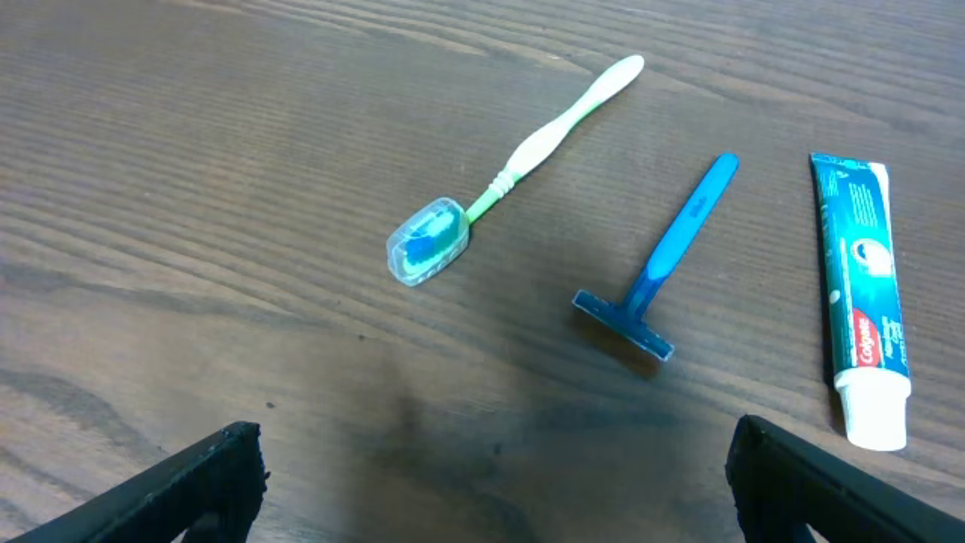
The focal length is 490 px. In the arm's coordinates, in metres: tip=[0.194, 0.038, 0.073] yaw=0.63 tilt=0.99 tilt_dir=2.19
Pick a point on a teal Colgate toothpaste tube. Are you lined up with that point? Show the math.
Teal Colgate toothpaste tube: pixel (872, 383)
Going straight down, the gripper lands at: (477, 496)
Offset right in the image: about 0.138 m
Offset up in the image: about 0.034 m
Image right, in the arm's axes = (cos(yaw), sin(yaw)) = (cos(0.63), sin(0.63)) = (0.808, 0.589)
Image up, in the arm's axes = (-sin(yaw), cos(yaw)) = (-0.589, 0.808)
Move = offset right * image right + offset up * image up = 0.138 * (0.808, 0.589) + 0.034 * (-0.589, 0.808) = (0.091, 0.109) m
New position = tip + move = (0.194, 0.038) + (0.091, 0.109) = (0.285, 0.147) m
Length of the move = sqrt(0.091^2 + 0.109^2) = 0.142 m
Lined up (within 0.02 m)? 0.142 >= 0.02, so no
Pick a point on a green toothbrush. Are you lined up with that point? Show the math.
Green toothbrush: pixel (427, 242)
Going straight down, the gripper lands at: (477, 496)
Offset right in the image: about -0.021 m
Offset up in the image: about 0.091 m
Image right, in the arm's axes = (cos(yaw), sin(yaw)) = (cos(0.63), sin(0.63)) = (0.808, 0.589)
Image up, in the arm's axes = (-sin(yaw), cos(yaw)) = (-0.589, 0.808)
Move = offset right * image right + offset up * image up = -0.021 * (0.808, 0.589) + 0.091 * (-0.589, 0.808) = (-0.071, 0.061) m
New position = tip + move = (0.194, 0.038) + (-0.071, 0.061) = (0.123, 0.099) m
Length of the move = sqrt((-0.071)^2 + 0.061^2) = 0.094 m
Lined up (within 0.02 m)? 0.094 >= 0.02, so no
